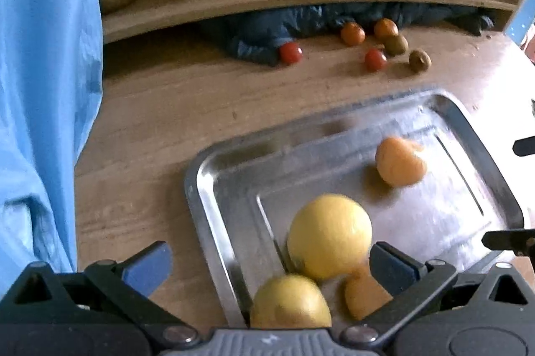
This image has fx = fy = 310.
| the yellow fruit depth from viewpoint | 7.2 inches. |
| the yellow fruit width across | 2.3 inches. |
